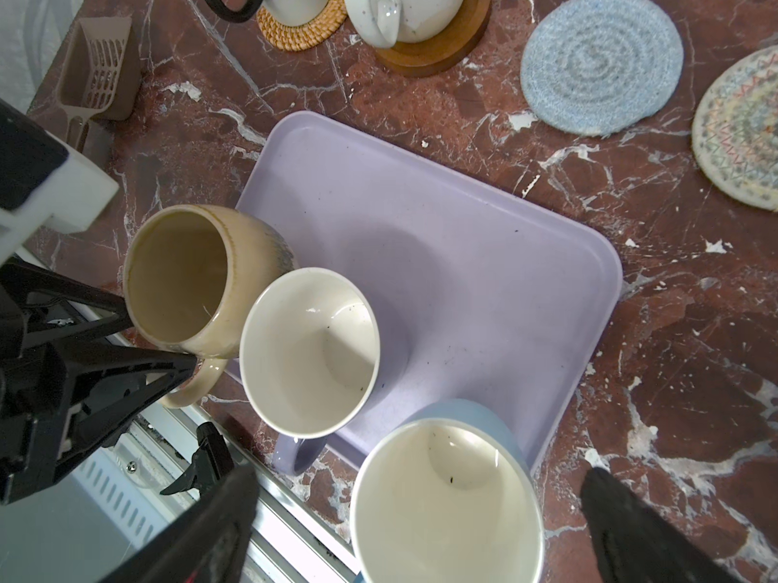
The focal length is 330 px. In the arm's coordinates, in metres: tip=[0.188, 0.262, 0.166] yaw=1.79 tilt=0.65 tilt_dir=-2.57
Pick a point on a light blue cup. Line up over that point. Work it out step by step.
Light blue cup: at (444, 511)
Spot straight below the gripper: (464, 397)
Error right in the picture ≈ -0.011 m
Error up in the picture ≈ -0.062 m
Picture right, in the arm's axes = (cos(yaw), sin(yaw)) = (cos(1.79), sin(1.79)) = (-0.217, 0.976)
Picture up, in the arm's axes = (-sin(yaw), cos(yaw)) = (-0.976, -0.217)
Move = error right × picture right + error up × picture up = -0.011 × (-0.217, 0.976) + (-0.062) × (-0.976, -0.217) = (0.063, 0.003) m
Goal = tip + move = (0.188, 0.262) + (0.063, 0.003) = (0.251, 0.265) m
Length of the move = √(0.063² + 0.003²) = 0.063 m
Lined up before the move (within 0.02 m)? 0.063 ≥ 0.02, so no
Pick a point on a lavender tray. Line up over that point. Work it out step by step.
Lavender tray: at (490, 282)
Spot straight below the gripper: (464, 397)
Error right in the picture ≈ 0.022 m
Error up in the picture ≈ 0.079 m
Picture right, in the arm's axes = (cos(yaw), sin(yaw)) = (cos(1.79), sin(1.79)) = (-0.217, 0.976)
Picture up, in the arm's axes = (-sin(yaw), cos(yaw)) = (-0.976, -0.217)
Move = error right × picture right + error up × picture up = 0.022 × (-0.217, 0.976) + 0.079 × (-0.976, -0.217) = (-0.082, 0.004) m
Goal = tip + move = (0.188, 0.262) + (-0.082, 0.004) = (0.106, 0.266) m
Length of the move = √((-0.082)² + 0.004²) = 0.082 m
Lined up before the move (within 0.02 m)? 0.082 ≥ 0.02, so no
